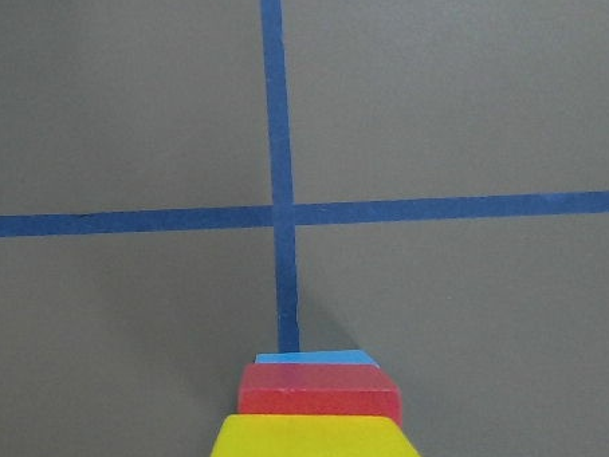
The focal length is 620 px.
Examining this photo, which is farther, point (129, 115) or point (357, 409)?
point (129, 115)

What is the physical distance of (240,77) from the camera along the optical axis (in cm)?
29.6

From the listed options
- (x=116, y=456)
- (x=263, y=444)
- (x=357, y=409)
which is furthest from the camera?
(x=116, y=456)

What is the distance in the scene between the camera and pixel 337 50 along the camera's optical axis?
0.979ft

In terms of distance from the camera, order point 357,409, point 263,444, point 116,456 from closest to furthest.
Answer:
1. point 263,444
2. point 357,409
3. point 116,456

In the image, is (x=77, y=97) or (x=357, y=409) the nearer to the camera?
(x=357, y=409)

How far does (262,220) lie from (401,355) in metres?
0.090

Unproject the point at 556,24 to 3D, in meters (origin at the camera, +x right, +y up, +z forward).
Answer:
(0.121, 0.098, 0.303)

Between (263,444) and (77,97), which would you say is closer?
(263,444)

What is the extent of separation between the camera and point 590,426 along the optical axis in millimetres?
294

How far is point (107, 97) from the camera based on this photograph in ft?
0.963

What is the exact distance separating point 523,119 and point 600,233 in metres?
0.064

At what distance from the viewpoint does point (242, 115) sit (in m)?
0.295

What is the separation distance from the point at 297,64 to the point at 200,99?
0.162ft

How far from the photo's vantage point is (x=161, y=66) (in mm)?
295

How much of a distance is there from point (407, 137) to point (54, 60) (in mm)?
174

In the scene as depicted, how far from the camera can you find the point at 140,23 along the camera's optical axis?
0.296m

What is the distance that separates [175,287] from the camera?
290mm

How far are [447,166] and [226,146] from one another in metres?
0.105

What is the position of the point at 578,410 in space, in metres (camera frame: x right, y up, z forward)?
(0.125, -0.083, 0.294)

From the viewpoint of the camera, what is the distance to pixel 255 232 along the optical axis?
293 mm

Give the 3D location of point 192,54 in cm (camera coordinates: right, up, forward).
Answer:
(-5.4, 8.4, 29.6)

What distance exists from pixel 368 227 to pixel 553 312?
0.094 m
